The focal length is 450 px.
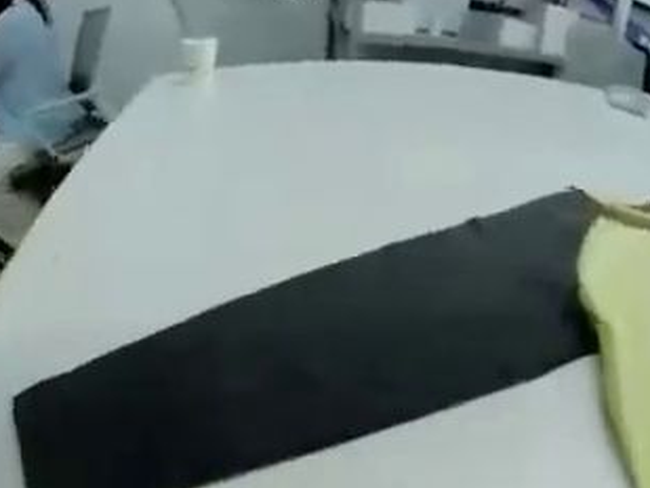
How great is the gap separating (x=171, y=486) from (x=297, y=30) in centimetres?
255.1

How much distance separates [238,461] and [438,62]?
2.650 metres

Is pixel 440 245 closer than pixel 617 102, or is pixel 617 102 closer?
pixel 440 245

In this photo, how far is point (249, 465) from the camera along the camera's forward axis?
0.166 meters

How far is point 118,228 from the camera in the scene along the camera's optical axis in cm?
33.5

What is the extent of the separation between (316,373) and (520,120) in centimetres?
55.6

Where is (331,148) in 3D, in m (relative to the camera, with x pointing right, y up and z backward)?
(0.005, 0.100, -0.460)

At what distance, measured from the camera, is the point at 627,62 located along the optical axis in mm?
1757

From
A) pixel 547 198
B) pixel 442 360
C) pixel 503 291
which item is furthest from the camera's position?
pixel 547 198

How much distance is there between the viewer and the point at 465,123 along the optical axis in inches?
22.20

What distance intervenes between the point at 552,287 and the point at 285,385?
175 mm

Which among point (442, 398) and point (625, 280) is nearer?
point (442, 398)

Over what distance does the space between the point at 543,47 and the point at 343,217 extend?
7.610ft

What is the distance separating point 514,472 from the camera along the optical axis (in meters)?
0.160

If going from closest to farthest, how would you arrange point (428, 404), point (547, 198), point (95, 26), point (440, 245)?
1. point (428, 404)
2. point (440, 245)
3. point (547, 198)
4. point (95, 26)

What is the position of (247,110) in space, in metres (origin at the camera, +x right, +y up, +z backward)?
(-0.110, 0.185, -0.595)

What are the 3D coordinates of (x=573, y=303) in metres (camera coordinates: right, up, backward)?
(0.152, -0.033, -0.243)

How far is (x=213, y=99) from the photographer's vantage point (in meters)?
0.659

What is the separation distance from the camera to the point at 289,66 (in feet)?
2.927

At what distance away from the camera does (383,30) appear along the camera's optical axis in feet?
6.296

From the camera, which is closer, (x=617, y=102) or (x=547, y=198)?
(x=547, y=198)

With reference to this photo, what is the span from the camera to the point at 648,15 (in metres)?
2.443

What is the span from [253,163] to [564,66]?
1996mm
